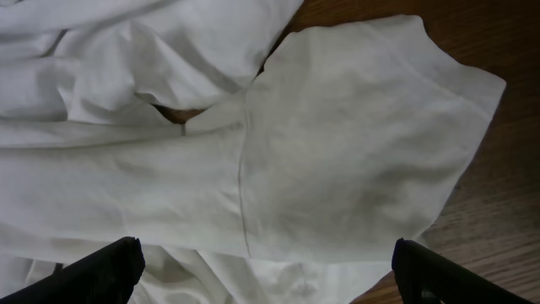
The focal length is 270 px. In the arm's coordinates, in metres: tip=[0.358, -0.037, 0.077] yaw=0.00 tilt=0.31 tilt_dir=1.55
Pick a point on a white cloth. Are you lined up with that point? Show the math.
White cloth: pixel (268, 203)
Going straight down, the gripper lands at: (267, 187)
Offset right in the picture ~ 0.001 m
Offset up in the picture ~ -0.010 m
Picture right, in the arm's axes = (cos(yaw), sin(yaw)) = (cos(0.00), sin(0.00)) = (1.000, 0.000)
Picture up, in the arm's axes = (-sin(yaw), cos(yaw)) = (0.000, 1.000)
Move = offset right * picture right + offset up * picture up = 0.001 * (1.000, 0.000) + (-0.010) * (0.000, 1.000) = (0.001, -0.010) m
Goal = tip + move = (0.358, -0.037) + (0.001, -0.010) = (0.359, -0.047) m
Distance to move = sqrt(0.001**2 + (-0.010)**2) = 0.010 m
Lined up (within 0.02 m)? 0.010 < 0.02, so yes
